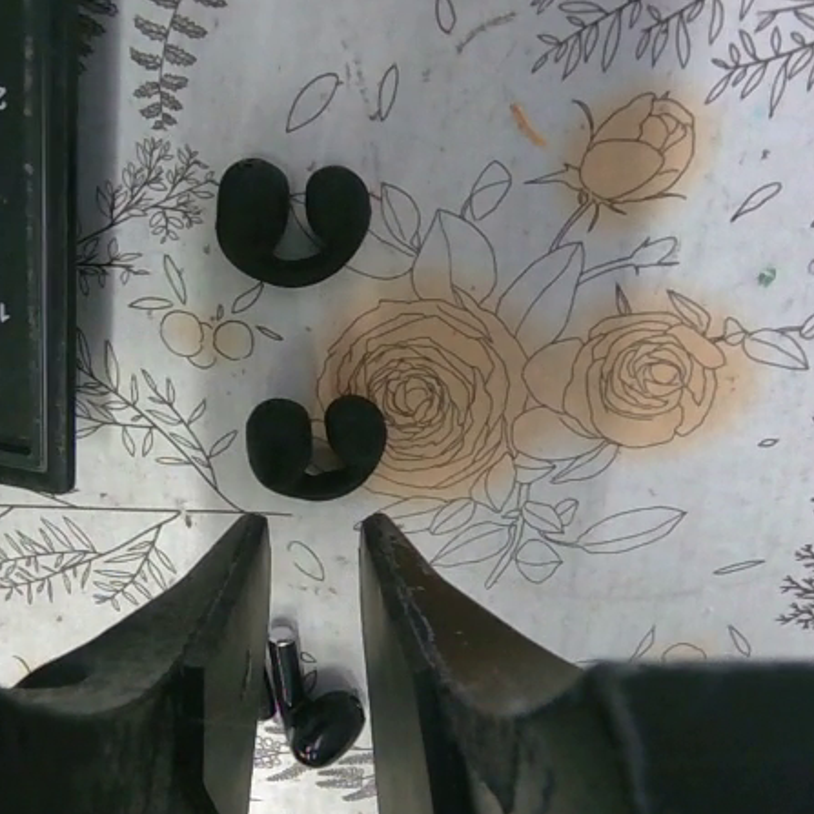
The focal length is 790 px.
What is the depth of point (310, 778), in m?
0.19
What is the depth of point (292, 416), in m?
0.15
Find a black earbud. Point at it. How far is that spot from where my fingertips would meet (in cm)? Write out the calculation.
Where the fingertips would meet: pixel (312, 532), depth ≈ 14.9 cm
Black earbud: pixel (254, 188), depth ≈ 13.3 cm
Forward = object depth - fingertip depth = 13.3 - 14.9 = -1.6 cm
Right of the fingertips ≈ -1.0 cm
Down from the fingertips ≈ -6.0 cm
Distance = √(forward² + right² + down²) = √((-1.6)² + (-1.0)² + (-6.0)²) = 6.3 cm
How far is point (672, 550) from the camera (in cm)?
15.4
